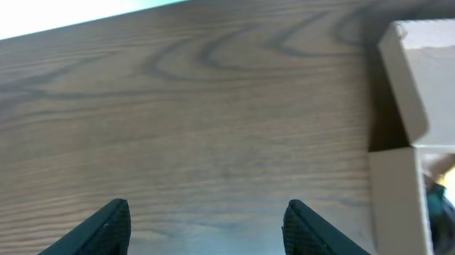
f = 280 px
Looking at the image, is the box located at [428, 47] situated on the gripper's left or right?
right
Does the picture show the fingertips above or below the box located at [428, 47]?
below
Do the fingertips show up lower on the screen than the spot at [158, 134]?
yes
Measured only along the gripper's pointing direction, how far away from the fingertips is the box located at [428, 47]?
around 26.9cm
